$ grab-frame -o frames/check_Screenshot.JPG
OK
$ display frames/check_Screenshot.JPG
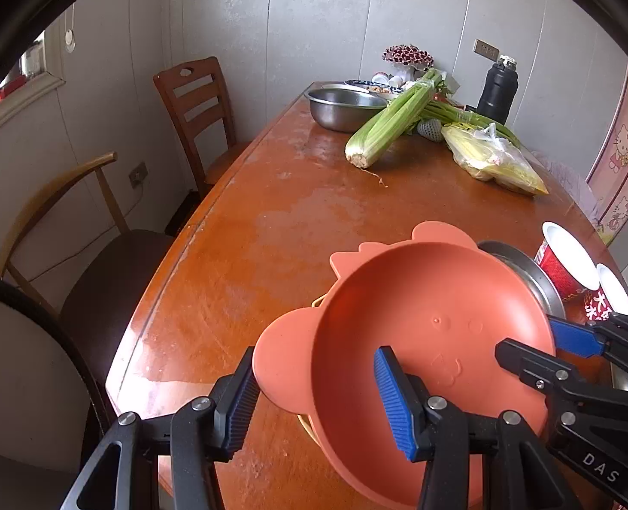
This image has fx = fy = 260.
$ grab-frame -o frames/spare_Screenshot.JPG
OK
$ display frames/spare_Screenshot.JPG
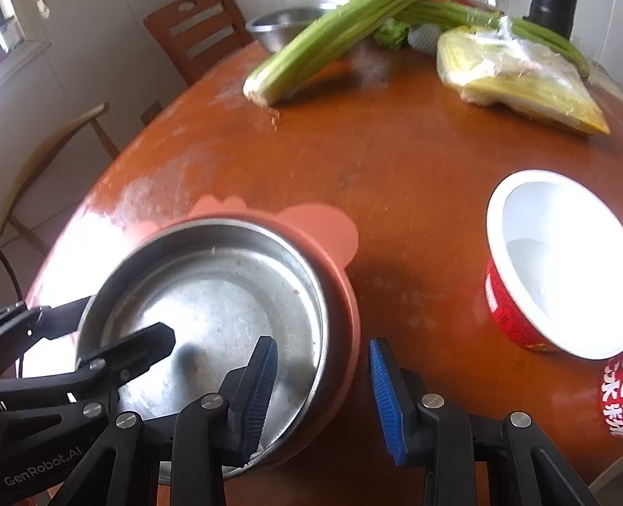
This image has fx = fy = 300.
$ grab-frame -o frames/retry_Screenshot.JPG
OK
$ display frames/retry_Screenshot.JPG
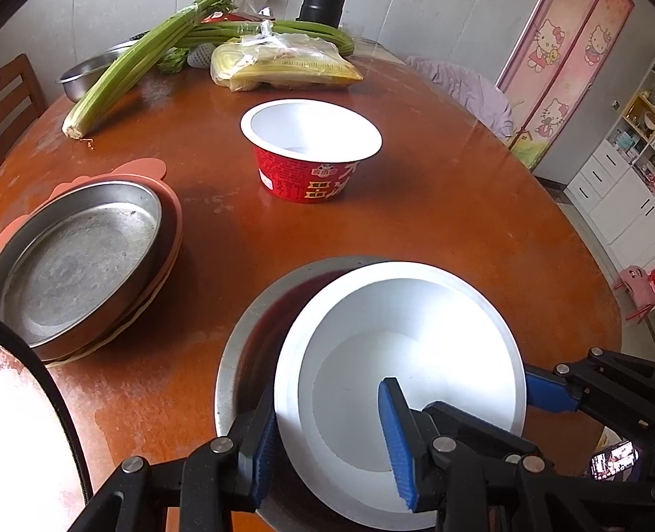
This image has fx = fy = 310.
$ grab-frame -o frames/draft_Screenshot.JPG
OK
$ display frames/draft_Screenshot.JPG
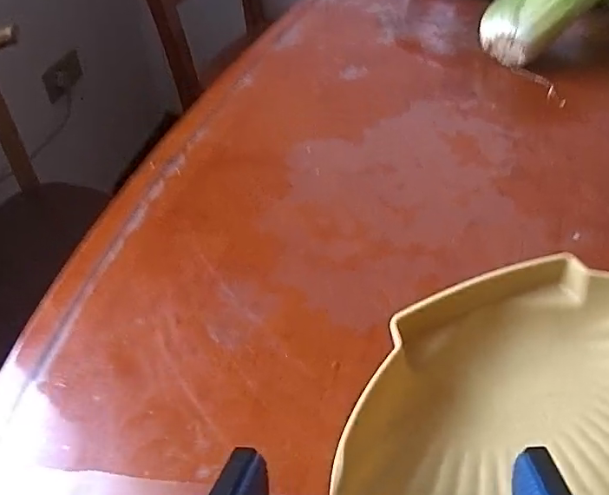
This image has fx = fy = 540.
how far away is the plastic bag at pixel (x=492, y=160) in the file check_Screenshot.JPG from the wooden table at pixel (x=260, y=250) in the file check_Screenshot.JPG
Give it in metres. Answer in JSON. {"estimate_m": 0.392}
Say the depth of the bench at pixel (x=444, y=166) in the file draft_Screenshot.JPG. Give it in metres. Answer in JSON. {"estimate_m": 0.256}
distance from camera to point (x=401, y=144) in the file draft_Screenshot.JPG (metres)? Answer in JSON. {"estimate_m": 0.271}
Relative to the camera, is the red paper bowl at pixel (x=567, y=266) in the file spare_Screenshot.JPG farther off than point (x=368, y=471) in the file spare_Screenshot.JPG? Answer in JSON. {"estimate": true}
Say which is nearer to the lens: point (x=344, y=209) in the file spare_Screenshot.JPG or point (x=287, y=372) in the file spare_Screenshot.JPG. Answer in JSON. {"estimate": "point (x=287, y=372) in the file spare_Screenshot.JPG"}
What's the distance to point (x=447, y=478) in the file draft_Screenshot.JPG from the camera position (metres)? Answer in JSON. {"estimate_m": 0.143}
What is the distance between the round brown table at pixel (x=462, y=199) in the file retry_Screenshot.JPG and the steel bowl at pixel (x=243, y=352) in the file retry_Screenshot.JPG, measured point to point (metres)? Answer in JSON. {"estimate_m": 0.276}
